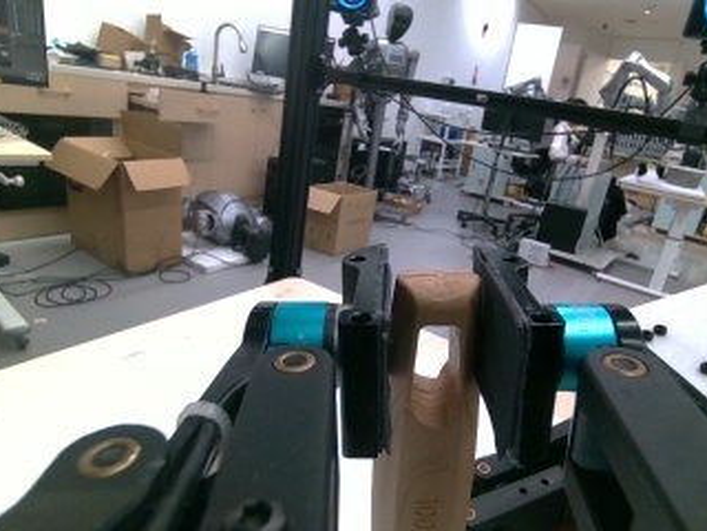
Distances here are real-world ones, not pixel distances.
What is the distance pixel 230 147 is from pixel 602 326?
10.362 feet

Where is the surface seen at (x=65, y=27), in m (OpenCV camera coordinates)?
(-1.561, -1.292, 2.693)

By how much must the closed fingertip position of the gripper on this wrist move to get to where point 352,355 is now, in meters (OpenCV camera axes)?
(-0.017, 0.008, -0.033)

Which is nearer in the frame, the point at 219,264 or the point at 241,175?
the point at 219,264

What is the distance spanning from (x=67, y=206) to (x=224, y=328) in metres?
2.28

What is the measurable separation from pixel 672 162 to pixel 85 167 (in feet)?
11.80

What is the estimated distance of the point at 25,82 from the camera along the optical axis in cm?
164.6

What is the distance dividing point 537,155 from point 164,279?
280.8cm

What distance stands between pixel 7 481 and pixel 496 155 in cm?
372.2

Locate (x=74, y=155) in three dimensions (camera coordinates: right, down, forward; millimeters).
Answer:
(-1206, -474, 2147)

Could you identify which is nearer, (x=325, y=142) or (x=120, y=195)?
(x=120, y=195)

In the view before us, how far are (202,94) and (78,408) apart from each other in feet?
8.39

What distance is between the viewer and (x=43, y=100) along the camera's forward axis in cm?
229.2

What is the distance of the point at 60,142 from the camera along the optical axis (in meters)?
2.21

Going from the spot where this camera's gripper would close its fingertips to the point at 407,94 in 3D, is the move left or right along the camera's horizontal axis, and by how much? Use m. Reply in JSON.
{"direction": "right", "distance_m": 0.126}

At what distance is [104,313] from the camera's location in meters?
1.88

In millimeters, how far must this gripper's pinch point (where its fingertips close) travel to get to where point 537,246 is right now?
3246

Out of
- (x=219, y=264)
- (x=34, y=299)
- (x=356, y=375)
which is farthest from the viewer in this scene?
(x=219, y=264)

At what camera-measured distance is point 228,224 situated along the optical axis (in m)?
2.56

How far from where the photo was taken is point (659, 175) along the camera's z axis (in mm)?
3220

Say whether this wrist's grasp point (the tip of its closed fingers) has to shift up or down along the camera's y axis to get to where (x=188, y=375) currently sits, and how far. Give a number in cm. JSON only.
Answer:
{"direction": "down", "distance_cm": 11.1}

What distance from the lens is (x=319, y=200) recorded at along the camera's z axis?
2.74 meters

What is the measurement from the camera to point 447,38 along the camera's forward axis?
16.229ft

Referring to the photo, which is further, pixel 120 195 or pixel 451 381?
pixel 120 195

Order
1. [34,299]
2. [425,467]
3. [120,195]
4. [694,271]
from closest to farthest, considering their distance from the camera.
1. [425,467]
2. [34,299]
3. [120,195]
4. [694,271]

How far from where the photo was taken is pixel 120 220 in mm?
2122

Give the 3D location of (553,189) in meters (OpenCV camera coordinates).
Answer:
(1.469, -0.560, 3.423)
